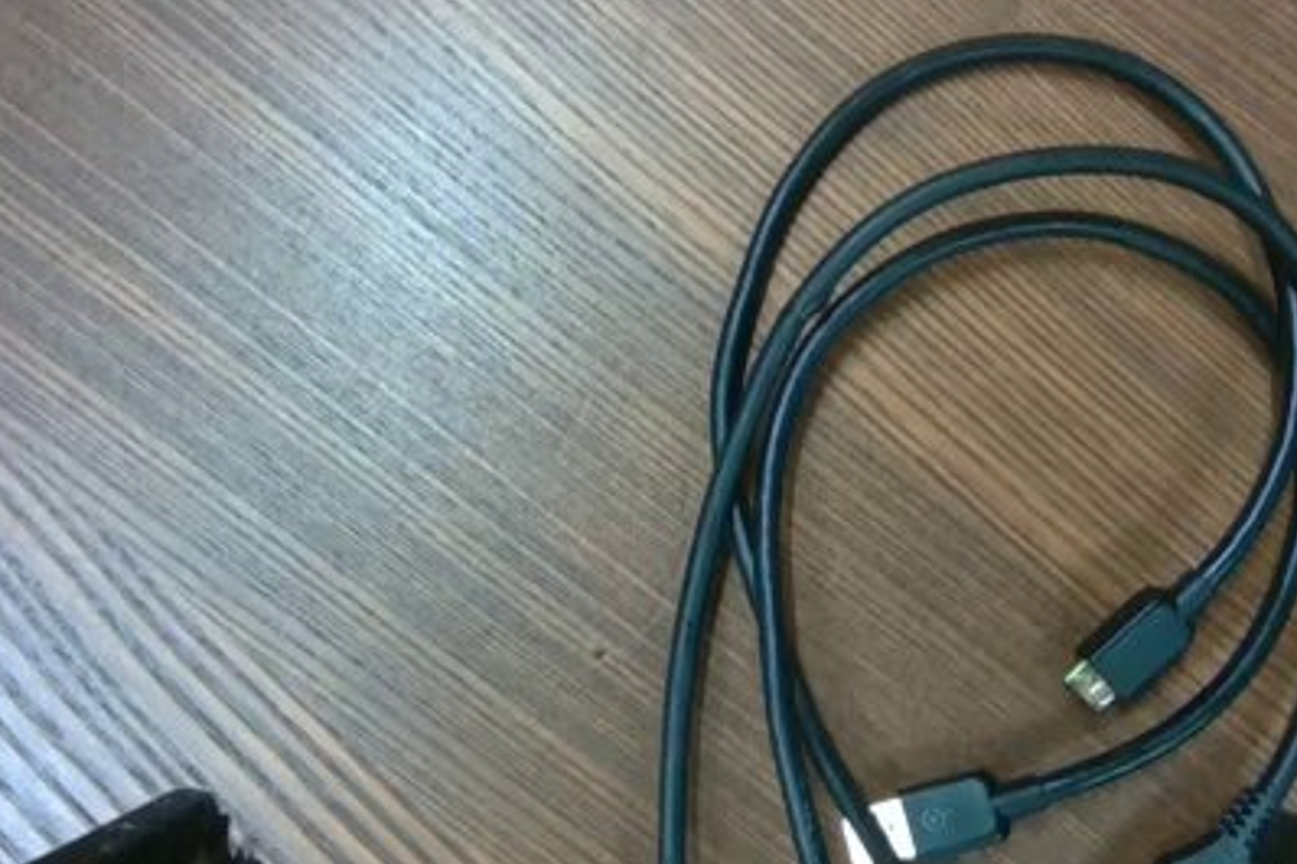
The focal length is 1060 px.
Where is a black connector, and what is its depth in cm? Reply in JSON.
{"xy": [1129, 650], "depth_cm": 21.4}
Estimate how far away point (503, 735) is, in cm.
21.7
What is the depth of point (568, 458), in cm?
22.2
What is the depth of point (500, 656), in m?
0.22
